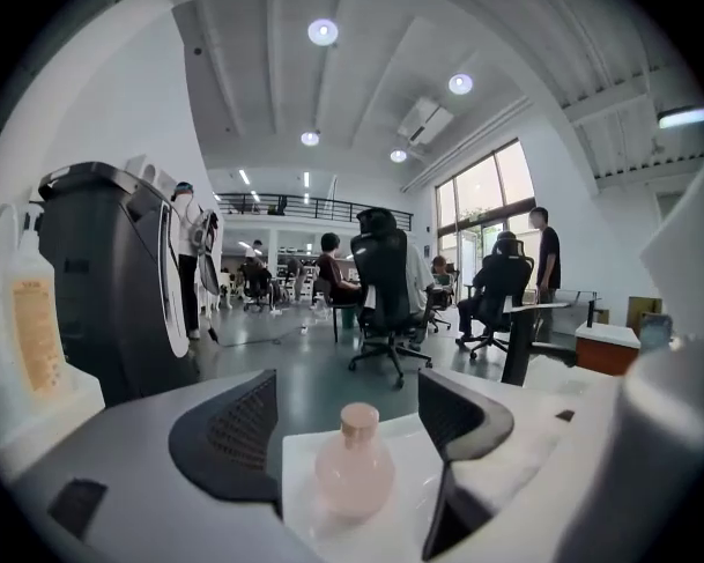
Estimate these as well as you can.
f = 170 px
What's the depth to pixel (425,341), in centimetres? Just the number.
197.4

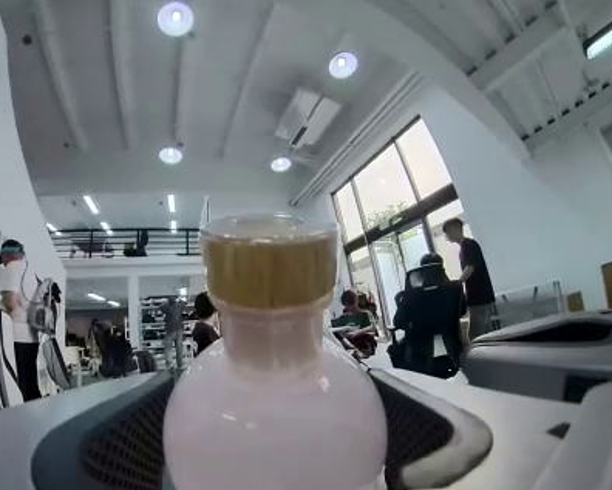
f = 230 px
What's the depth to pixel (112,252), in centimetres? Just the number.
490.7

